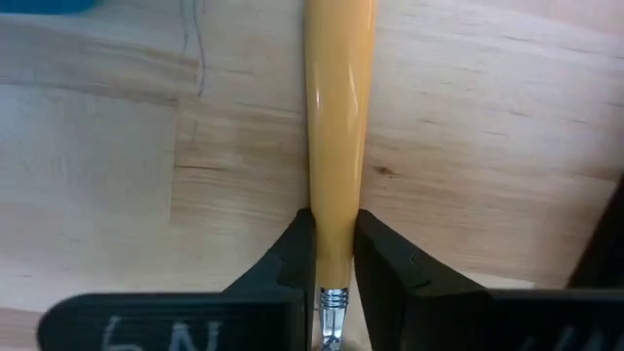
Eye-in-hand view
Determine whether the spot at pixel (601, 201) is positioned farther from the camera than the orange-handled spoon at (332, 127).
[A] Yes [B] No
A
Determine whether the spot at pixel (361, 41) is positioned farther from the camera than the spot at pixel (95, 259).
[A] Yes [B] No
B
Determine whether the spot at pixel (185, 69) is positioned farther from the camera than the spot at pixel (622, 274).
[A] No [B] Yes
A
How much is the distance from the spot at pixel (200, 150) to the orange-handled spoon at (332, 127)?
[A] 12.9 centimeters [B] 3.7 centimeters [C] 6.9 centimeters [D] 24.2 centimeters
B
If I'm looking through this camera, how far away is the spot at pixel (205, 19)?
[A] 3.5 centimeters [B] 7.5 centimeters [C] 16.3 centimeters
B
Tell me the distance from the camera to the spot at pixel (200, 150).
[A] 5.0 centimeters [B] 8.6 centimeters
B
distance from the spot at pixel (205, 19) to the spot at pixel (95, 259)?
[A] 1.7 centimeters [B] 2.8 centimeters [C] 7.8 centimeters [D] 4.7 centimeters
C
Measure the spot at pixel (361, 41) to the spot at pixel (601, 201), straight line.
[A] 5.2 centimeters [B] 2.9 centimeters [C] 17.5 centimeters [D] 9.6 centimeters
D
